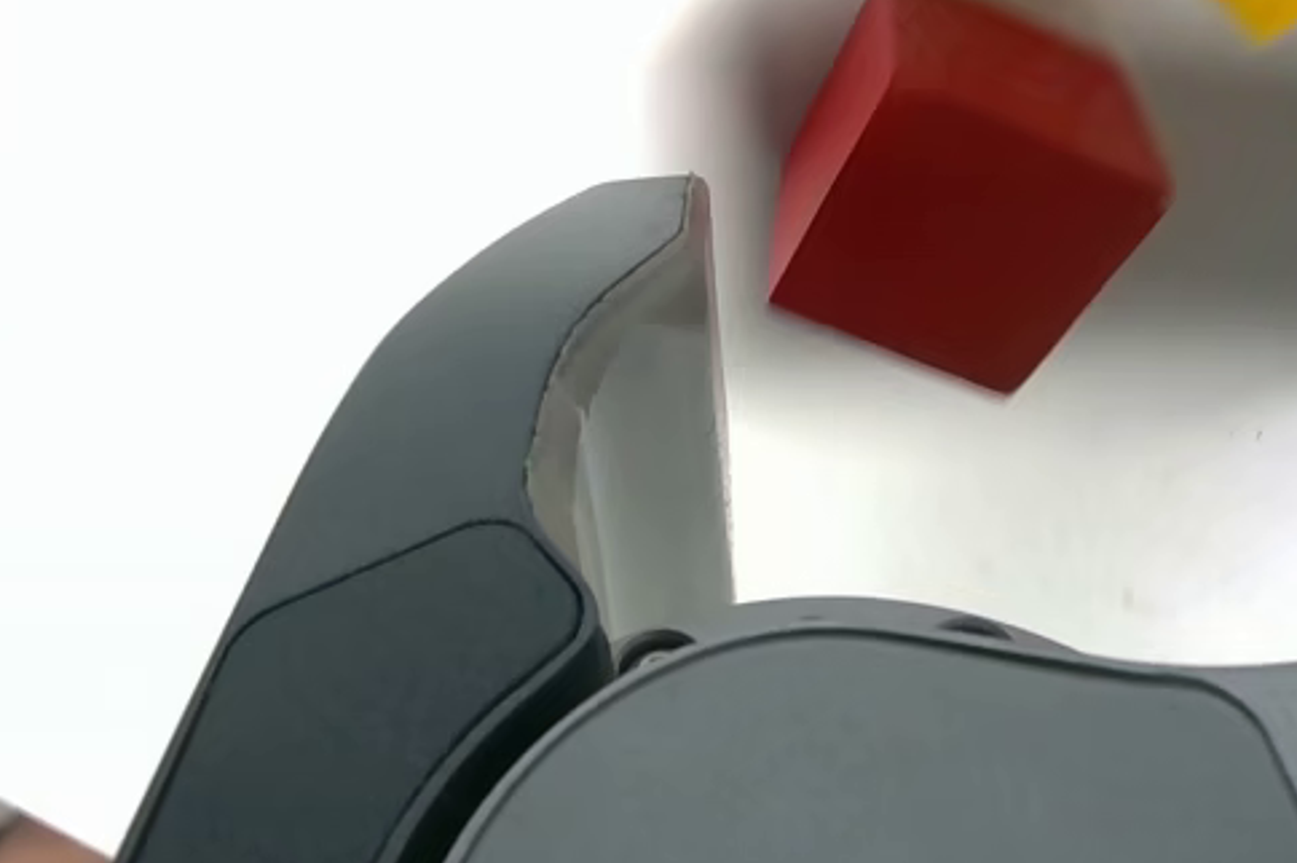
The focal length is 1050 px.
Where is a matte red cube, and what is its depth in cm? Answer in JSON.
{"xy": [976, 175], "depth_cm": 13.2}
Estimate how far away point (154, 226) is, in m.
0.207
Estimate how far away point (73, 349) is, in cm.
23.3
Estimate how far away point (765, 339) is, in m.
0.203
